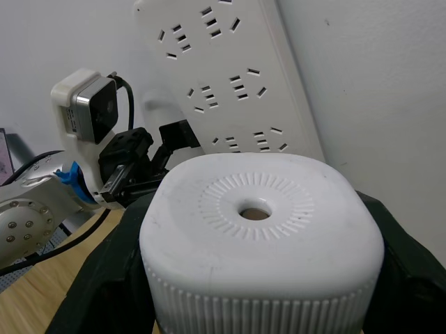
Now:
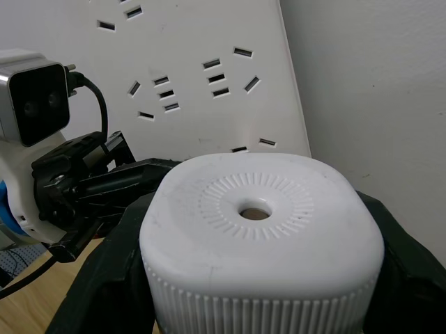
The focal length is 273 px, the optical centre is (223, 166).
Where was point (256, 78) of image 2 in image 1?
[264, 88]
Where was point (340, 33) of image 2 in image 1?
[330, 54]
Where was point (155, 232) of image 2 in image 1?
on the gripper
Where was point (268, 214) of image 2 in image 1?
on the gripper
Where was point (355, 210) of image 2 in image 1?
on the gripper
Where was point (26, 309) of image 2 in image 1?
[56, 282]
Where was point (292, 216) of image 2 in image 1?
on the gripper
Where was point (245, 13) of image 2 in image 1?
[254, 40]
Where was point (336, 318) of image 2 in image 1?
on the gripper
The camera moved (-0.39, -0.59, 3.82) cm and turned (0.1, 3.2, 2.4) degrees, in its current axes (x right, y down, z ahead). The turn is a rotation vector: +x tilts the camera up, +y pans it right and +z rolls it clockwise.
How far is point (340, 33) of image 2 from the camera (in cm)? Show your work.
In image 1: (330, 54)
Lens distortion: small
With the camera's turn undone = (330, 54) rotated by (-0.1, -3.2, -2.4) degrees = (308, 53)
Parallax in x = 308 − 340 = -32 px
Pixels from centre = 308 − 223 = 85 px
Depth = (focal length × move right − pixels from centre × move ahead) ÷ parallax = (273 × (-0.39) − 85 × 3.82) ÷ (-32) = (-106.47 − 324.7) ÷ (-32) = -431.17 ÷ (-32) = 13.5 cm
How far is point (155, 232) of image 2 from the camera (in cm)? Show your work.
In image 1: it moves with the camera, so can't triangulate
Depth by eye ≈ 6.2 cm
